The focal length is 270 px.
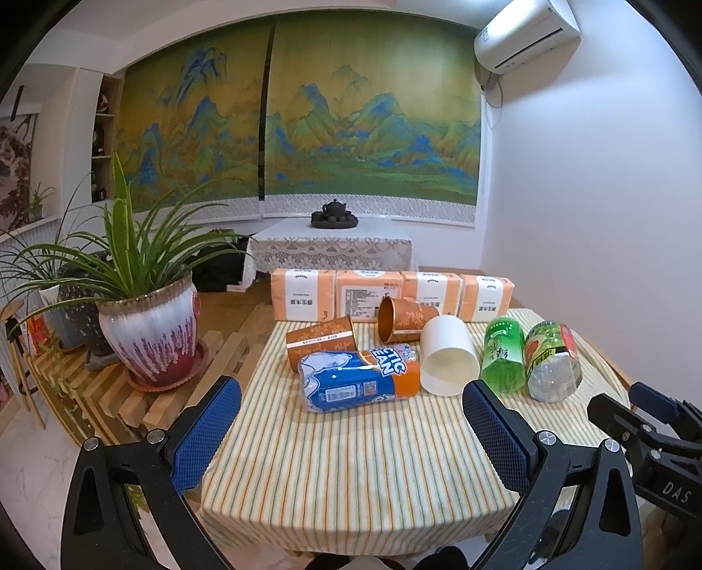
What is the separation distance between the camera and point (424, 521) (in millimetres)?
163

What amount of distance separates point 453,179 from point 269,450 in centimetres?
189.6

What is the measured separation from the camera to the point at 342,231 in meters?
1.248

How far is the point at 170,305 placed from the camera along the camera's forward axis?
27.6 centimetres

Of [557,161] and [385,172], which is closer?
[557,161]

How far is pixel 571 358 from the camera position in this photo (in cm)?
24.7

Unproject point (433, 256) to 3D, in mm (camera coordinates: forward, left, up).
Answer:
(1893, -588, 304)

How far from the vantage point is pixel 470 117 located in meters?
1.450

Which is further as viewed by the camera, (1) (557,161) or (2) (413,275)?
(1) (557,161)

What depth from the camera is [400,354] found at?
288 mm

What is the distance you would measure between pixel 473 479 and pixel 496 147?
199.7 centimetres

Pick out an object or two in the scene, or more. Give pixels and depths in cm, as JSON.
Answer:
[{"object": "white cup", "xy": [448, 358], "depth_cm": 29.1}, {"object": "blue-orange bottle cup", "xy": [357, 379], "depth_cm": 26.5}, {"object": "striped tablecloth", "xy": [351, 461], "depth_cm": 22.7}, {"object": "red label", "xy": [553, 366], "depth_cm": 26.3}, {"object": "green bottle cup", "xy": [503, 355], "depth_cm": 29.6}, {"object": "potted plant", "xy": [151, 338], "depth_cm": 25.7}]

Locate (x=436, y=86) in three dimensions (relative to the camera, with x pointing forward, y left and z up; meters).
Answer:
(1.365, -0.576, 1.458)

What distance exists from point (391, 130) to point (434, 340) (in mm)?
1682

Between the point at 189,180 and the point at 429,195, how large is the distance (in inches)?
68.81

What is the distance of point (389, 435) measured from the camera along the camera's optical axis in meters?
0.259

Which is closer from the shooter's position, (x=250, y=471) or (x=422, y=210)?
(x=250, y=471)

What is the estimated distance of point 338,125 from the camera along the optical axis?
1507 mm
